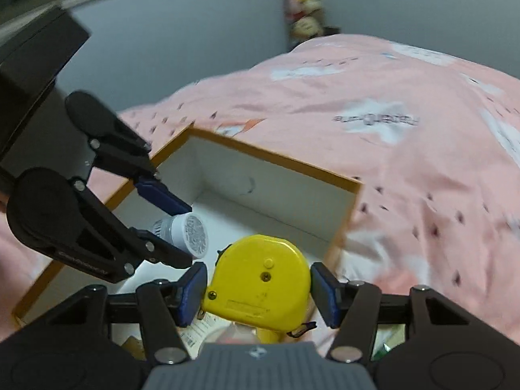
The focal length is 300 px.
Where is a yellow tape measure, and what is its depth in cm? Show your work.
Location: (259, 281)
Edges: (215, 269), (308, 293)
Size in pixels = √((308 − 215)² + (293 − 269)²) = 96 px
Actual size ≈ 4.5 cm
Distance from the camera = focal length × actual size / size in pixels = 300 × 4.5 / 96 = 14.1 cm
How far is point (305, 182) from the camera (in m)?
0.309
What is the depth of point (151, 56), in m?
1.297
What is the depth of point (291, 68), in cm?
78.7
